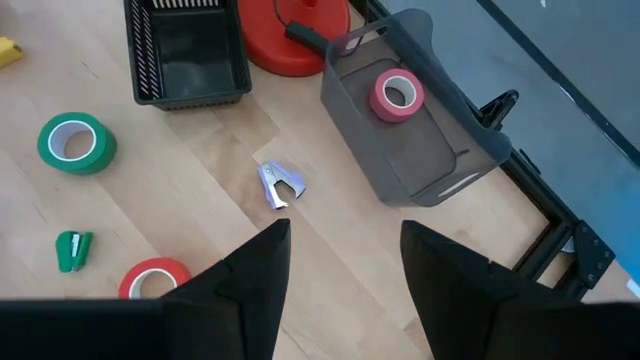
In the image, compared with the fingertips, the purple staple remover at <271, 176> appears higher.
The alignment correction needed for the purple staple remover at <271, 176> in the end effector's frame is 0.06 meters left and 0.07 meters down.
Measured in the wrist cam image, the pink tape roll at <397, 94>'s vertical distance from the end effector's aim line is 0.01 meters up.
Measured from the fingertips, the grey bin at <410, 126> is 0.34 meters away.
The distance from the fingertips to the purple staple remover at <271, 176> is 0.26 meters.
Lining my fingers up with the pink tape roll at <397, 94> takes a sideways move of 0.09 meters right.
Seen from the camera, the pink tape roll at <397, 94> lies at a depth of 0.41 meters.
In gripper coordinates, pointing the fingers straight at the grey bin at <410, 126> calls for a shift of 0.11 meters right and 0.03 meters down.
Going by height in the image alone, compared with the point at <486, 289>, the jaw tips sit higher.
